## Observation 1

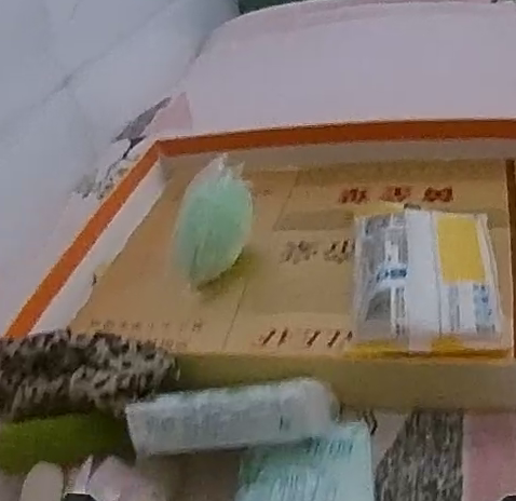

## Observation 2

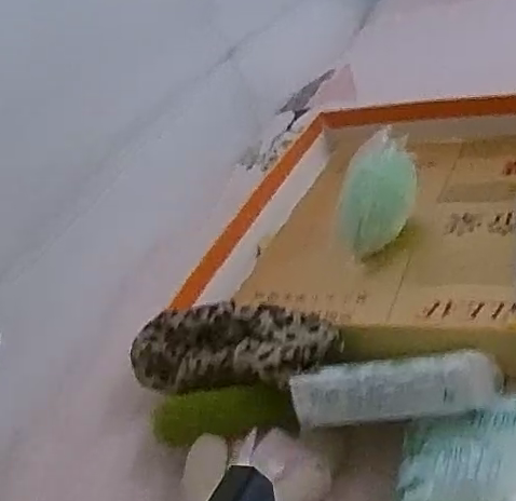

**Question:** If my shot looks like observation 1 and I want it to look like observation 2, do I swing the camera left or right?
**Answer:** left

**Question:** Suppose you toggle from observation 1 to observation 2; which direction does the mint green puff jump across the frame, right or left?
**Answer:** right

